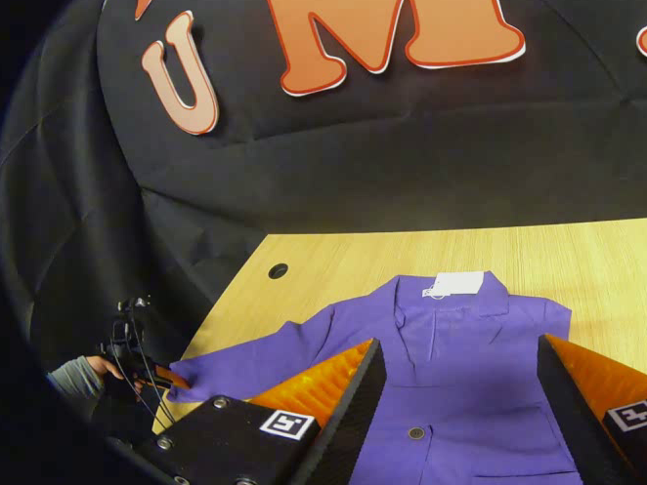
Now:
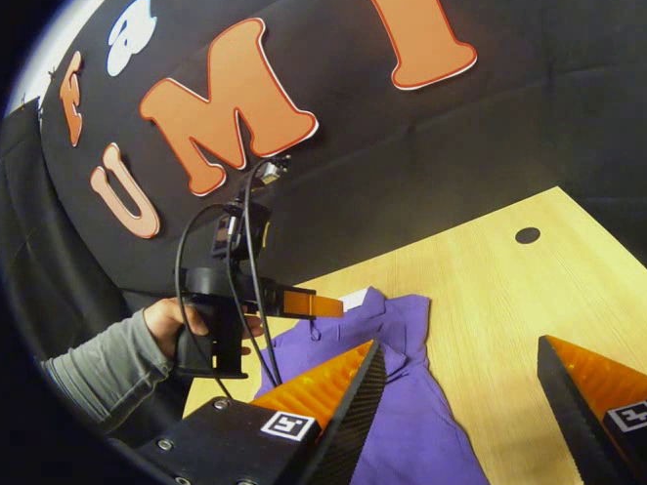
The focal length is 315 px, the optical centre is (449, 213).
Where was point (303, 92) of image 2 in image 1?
[521, 3]
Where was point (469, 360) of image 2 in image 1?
hidden
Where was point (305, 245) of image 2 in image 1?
[417, 191]
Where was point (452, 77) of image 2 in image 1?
out of view
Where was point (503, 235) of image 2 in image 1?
out of view
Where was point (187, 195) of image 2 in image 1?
[273, 91]
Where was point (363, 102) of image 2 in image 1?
[592, 47]
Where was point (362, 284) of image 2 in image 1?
[470, 260]
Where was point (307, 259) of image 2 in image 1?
[410, 207]
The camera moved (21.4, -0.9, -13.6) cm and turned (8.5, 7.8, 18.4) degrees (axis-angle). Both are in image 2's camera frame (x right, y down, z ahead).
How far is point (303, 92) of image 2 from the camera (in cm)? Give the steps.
In image 1: (521, 3)
Lens distortion: too large to triangulate
Depth by eye ~ 47.6 cm
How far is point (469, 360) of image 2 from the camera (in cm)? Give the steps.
In image 1: hidden, so can't triangulate
Depth by eye ~ 41.7 cm
